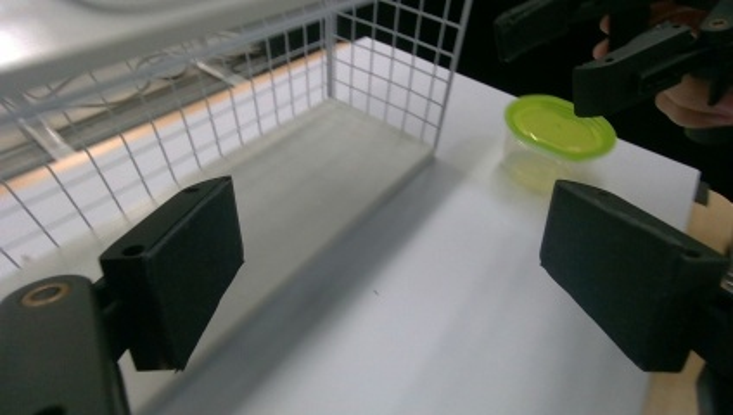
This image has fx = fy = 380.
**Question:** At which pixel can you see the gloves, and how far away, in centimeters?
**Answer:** No gloves in view, so I can't say.

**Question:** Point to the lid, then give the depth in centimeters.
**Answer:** (559,130), 36.8cm

